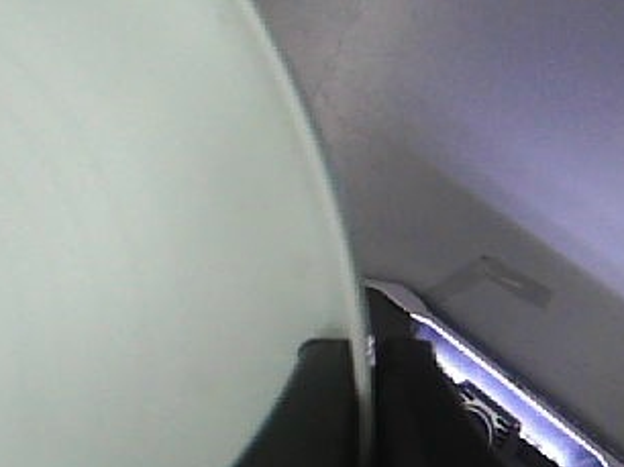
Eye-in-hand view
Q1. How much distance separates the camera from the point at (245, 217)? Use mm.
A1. Roughly 133 mm.

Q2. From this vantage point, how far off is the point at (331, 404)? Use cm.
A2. It's roughly 9.9 cm from the lens.

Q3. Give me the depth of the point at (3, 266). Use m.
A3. Close to 0.148 m.

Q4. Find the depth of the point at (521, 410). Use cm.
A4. 105.3 cm, roughly.

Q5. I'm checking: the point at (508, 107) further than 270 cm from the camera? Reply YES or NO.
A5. NO

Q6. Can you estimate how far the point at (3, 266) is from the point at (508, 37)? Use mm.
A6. Around 1032 mm.

